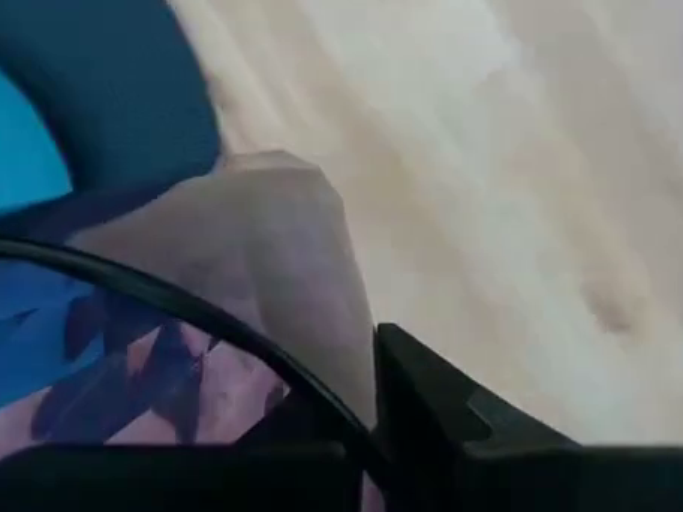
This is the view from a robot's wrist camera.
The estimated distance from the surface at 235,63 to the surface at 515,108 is 168 millimeters.
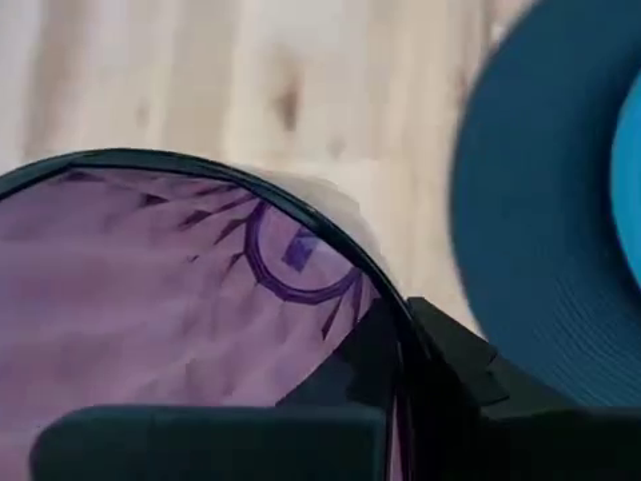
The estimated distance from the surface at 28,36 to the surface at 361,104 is 224 millimeters.
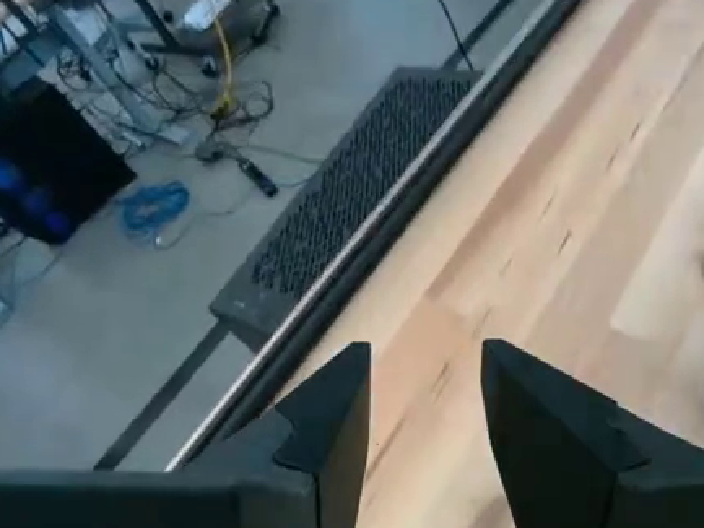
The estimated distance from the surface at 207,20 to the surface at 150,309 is 1681 millimeters.
